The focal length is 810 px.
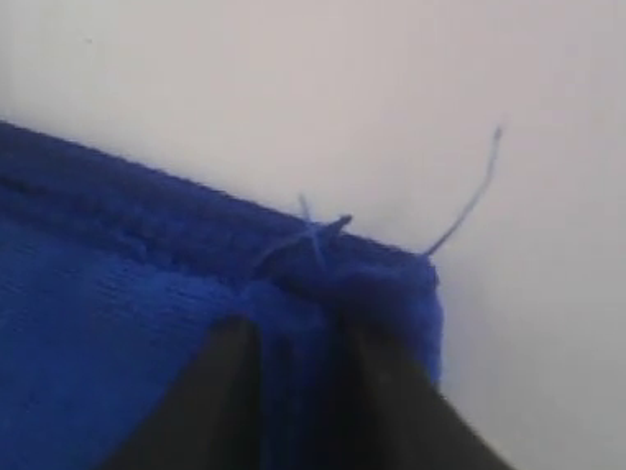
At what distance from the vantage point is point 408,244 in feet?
0.42

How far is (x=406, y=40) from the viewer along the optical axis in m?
0.13

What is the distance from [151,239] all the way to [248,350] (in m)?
0.04

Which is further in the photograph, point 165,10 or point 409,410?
point 165,10

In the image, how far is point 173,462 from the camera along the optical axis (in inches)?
3.14

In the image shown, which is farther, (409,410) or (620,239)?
(620,239)

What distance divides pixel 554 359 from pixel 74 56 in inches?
3.99

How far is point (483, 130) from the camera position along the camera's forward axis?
125 millimetres

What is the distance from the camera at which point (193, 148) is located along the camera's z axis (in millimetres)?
143

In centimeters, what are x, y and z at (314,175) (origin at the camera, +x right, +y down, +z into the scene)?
(0.0, -1.0, 13.4)

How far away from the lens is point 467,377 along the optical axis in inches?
4.92

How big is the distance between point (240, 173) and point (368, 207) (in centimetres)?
2.4

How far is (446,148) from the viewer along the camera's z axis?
127 mm

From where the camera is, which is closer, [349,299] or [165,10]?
[349,299]

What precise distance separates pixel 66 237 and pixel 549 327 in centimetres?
8.0

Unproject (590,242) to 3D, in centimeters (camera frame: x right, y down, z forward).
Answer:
(4.0, 0.1, 11.9)

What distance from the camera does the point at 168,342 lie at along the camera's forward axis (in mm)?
132
